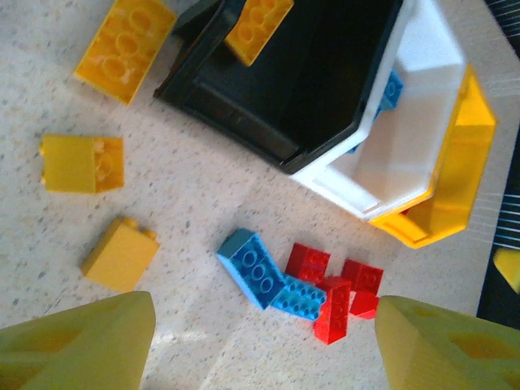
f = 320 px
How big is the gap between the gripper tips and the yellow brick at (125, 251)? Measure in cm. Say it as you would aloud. fourteen centimetres
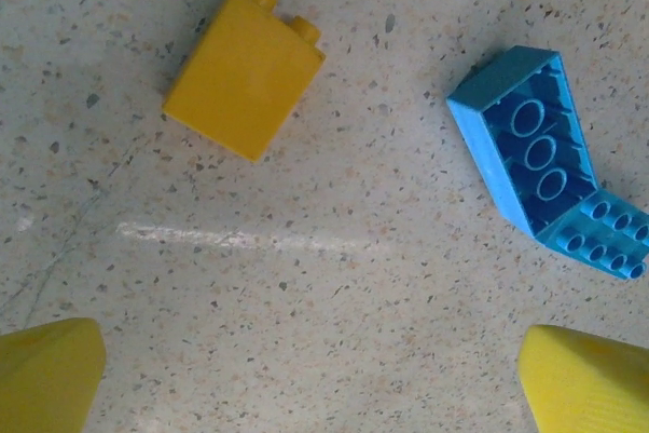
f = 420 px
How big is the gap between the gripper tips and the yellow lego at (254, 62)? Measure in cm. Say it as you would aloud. seven centimetres
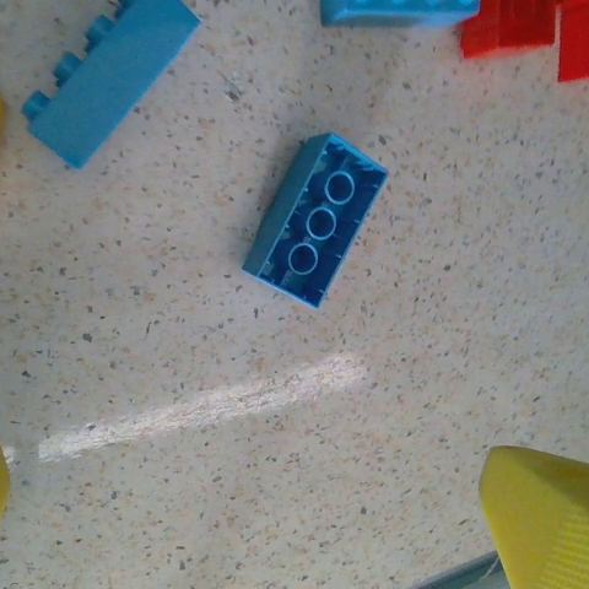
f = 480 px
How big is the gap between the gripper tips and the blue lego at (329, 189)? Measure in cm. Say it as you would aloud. fourteen centimetres
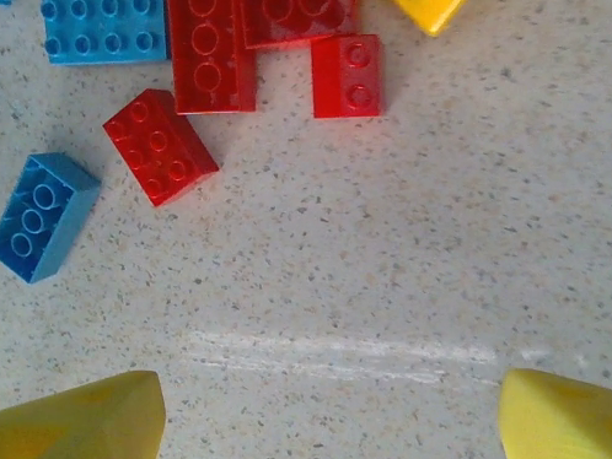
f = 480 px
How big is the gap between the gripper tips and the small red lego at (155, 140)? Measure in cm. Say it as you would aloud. seventeen centimetres
